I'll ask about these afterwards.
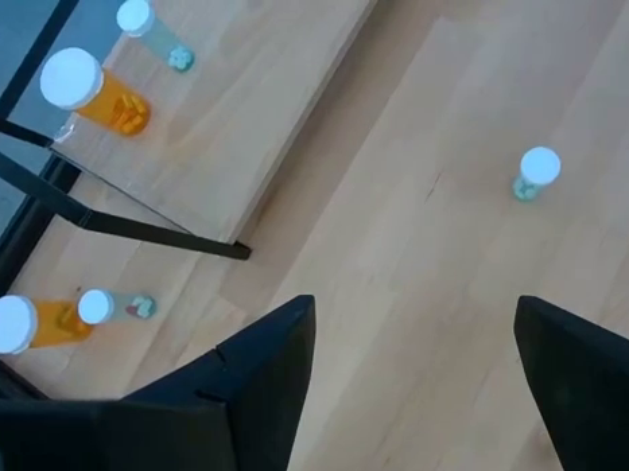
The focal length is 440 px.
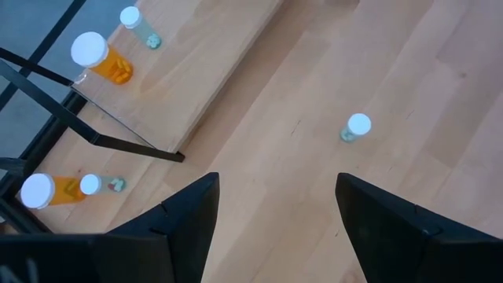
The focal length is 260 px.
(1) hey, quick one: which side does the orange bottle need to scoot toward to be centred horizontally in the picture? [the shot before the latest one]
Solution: right
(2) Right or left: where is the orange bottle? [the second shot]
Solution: left
